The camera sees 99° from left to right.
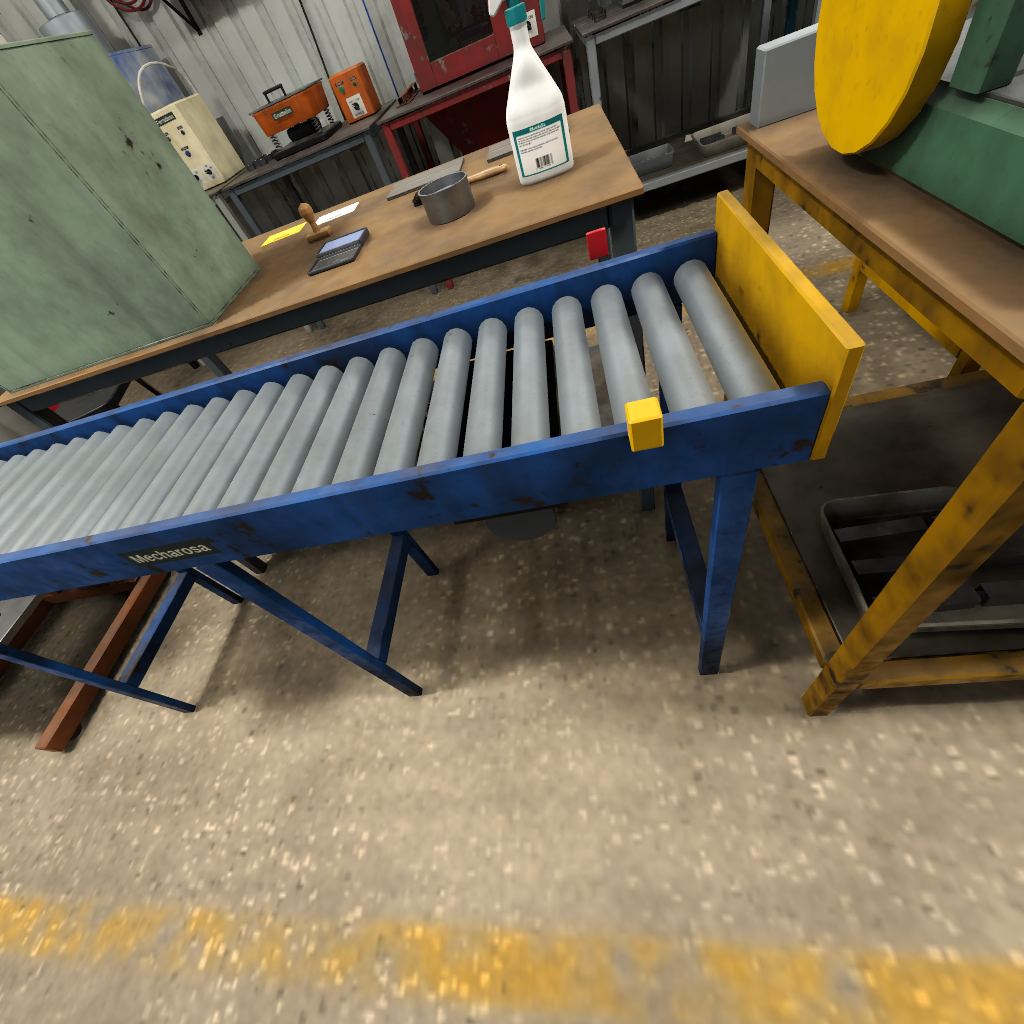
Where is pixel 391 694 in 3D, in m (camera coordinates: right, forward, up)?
(-0.339, 1.222, -0.514)

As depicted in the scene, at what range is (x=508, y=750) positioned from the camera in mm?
1045

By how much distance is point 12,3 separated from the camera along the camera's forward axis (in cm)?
239.0

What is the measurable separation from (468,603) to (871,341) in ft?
5.34

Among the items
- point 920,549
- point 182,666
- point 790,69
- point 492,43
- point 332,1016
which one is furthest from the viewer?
point 492,43

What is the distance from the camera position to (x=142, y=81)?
7.709 ft

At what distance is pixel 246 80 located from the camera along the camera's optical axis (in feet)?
8.56

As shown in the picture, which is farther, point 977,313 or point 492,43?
point 492,43

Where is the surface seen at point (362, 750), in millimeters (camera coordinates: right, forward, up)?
(-396, 1149, -631)

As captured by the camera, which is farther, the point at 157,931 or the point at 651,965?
the point at 157,931

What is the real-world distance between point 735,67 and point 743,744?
3.57m

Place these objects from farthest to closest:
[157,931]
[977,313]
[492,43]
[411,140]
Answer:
1. [411,140]
2. [492,43]
3. [157,931]
4. [977,313]

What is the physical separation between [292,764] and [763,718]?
3.908 feet

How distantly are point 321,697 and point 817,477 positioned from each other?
1.44m

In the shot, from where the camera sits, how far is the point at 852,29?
453 mm

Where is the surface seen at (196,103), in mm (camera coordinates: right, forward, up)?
(-1763, 2427, 2283)

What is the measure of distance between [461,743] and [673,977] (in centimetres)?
57.3

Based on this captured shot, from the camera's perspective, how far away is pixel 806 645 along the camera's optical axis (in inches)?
39.16

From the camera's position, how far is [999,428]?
94.2cm

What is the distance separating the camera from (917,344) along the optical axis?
1425mm

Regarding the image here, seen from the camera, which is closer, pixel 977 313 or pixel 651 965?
pixel 977 313

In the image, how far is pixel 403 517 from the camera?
56.0cm

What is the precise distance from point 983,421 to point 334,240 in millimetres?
1499
